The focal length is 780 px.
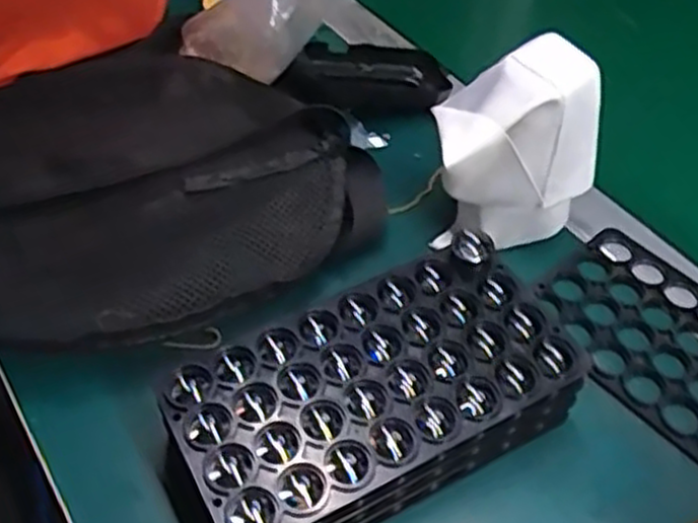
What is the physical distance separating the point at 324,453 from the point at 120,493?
11.7 centimetres

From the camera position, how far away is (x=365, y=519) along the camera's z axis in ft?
1.23

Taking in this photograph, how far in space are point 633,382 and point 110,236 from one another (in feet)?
1.04

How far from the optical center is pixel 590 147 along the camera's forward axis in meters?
0.46

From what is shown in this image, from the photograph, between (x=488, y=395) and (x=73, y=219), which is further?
(x=73, y=219)

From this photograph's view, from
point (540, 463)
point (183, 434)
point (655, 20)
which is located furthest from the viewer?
point (655, 20)

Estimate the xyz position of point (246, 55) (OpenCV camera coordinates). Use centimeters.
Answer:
(-7.8, -15.6, 58.2)

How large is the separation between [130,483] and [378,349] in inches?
5.70

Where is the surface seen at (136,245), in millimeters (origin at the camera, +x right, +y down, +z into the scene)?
(-130, -10, 470)

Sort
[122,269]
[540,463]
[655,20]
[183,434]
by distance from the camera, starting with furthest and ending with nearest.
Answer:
1. [655,20]
2. [122,269]
3. [540,463]
4. [183,434]

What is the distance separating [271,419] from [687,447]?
22.3cm

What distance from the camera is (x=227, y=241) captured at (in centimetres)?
46.5

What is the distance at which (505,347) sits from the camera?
1.294ft

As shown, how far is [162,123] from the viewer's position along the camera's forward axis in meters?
0.52

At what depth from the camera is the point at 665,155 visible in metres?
1.00

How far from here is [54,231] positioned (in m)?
0.47

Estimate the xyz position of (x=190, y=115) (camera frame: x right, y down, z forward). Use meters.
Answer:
(-0.108, -0.099, 0.521)

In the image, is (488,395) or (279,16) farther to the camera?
(279,16)

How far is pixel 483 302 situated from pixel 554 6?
62.6 cm

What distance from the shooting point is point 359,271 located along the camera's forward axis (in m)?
0.47

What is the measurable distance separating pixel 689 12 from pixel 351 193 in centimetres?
59.6

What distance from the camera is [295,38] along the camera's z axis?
0.58m

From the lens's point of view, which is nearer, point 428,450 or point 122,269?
point 428,450
